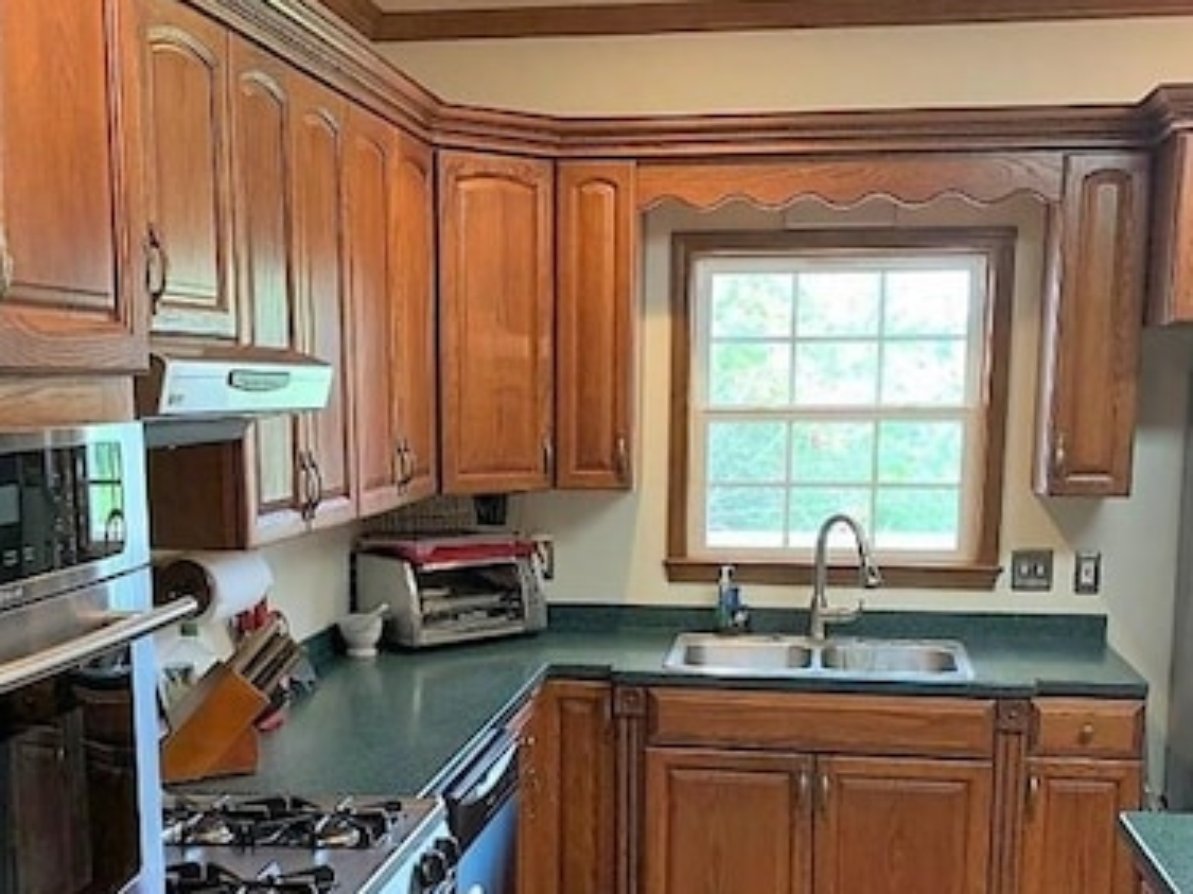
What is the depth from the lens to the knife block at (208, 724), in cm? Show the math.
Opposite edges: (223, 663), (223, 778)
True size across the view ≈ 21.5 cm
Size in the image = 778 - 663 = 115 px
Focal length ≈ 1540 px
Distance from the camera = focal length * true size / size in the image = 1540 * 21.5 / 115 = 287.9 cm
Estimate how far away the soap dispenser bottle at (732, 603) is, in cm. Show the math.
Opposite edges: (732, 565), (732, 634)
True size across the view ≈ 20.1 cm
Size in the image = 634 - 565 = 69 px
Distance from the camera = focal length * true size / size in the image = 1540 * 20.1 / 69 = 448.6 cm
